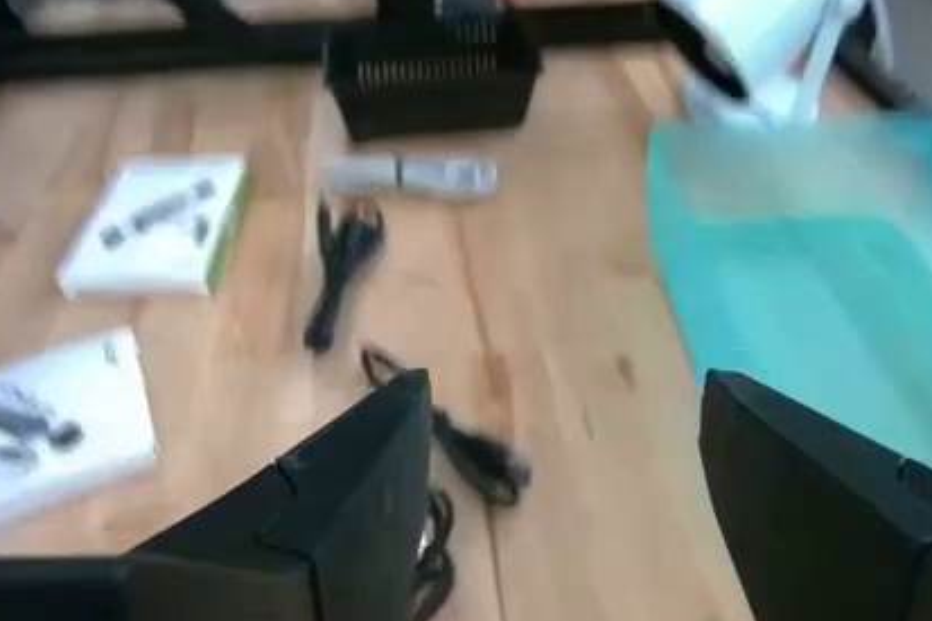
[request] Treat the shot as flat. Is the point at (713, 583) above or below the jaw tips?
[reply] below
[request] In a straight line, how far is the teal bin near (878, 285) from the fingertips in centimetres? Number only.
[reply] 37.7
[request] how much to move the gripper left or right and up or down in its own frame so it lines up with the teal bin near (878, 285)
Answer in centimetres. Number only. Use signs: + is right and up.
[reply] [20.4, -9.7]
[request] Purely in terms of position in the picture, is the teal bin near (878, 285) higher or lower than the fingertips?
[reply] higher
